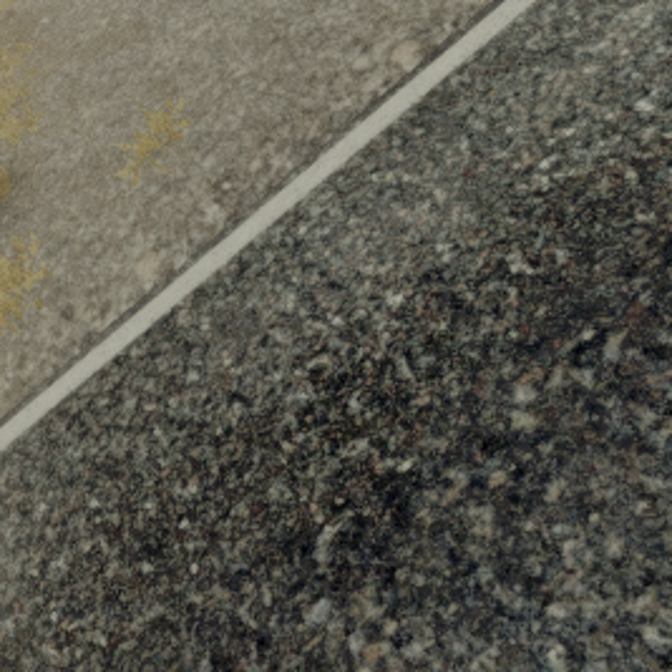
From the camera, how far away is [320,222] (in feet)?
13.8

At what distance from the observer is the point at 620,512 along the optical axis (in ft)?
9.84

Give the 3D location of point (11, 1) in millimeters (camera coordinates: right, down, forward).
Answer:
(-3454, -3570, 7784)

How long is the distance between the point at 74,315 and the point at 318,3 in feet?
8.69

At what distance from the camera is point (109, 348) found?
4464 mm

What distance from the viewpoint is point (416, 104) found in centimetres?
430

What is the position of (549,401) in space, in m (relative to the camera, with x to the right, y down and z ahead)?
(0.77, 0.22, 3.27)

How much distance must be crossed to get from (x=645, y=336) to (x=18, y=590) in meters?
3.04

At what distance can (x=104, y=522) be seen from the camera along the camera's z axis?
153 inches

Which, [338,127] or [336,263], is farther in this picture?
[338,127]

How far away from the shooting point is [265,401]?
3.82 meters

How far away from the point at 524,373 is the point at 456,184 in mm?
1041

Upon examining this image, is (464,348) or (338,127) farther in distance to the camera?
(338,127)

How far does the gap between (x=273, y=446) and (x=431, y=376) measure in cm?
77

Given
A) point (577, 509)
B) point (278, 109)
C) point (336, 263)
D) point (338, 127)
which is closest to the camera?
point (577, 509)

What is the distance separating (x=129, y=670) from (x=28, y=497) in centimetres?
117

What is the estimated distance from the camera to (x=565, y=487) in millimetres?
3106

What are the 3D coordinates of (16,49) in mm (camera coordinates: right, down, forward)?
(-3147, -2828, 7260)

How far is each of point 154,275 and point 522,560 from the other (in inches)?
104

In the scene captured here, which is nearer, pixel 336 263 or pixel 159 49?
pixel 336 263

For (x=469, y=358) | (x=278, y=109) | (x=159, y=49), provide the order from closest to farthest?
(x=469, y=358), (x=278, y=109), (x=159, y=49)

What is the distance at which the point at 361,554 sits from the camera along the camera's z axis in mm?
3296

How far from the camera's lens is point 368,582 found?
3237 mm
